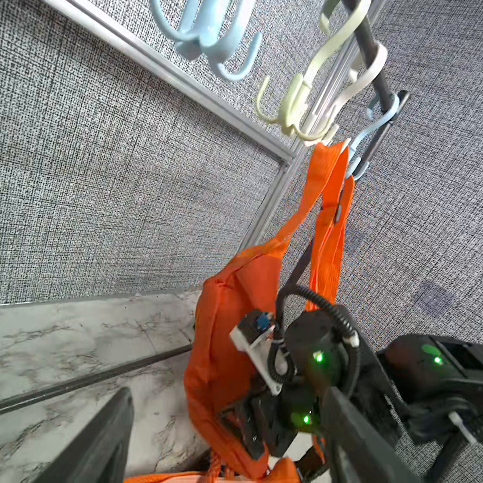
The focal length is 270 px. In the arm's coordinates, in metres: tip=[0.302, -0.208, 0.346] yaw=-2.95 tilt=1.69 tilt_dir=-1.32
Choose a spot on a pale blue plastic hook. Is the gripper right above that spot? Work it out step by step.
Pale blue plastic hook: pixel (392, 111)
Where the gripper would land: below the image
Error right in the image ≈ 0.165 m
Error up in the image ≈ 0.351 m
Image right, in the arm's axes = (cos(yaw), sin(yaw)) = (cos(-2.95), sin(-2.95)) = (-0.982, -0.190)
Image up, in the arm's axes = (-sin(yaw), cos(yaw)) = (0.190, -0.982)
Move = error right × image right + error up × image up = 0.165 × (-0.982, -0.190) + 0.351 × (0.190, -0.982) = (-0.095, -0.376) m
Target = tip + move = (0.302, -0.208) + (-0.095, -0.376) = (0.207, -0.584) m
Distance to move = √((-0.095)² + (-0.376)²) = 0.388 m
Lined up (within 0.02 m)? 0.388 ≥ 0.02, so no
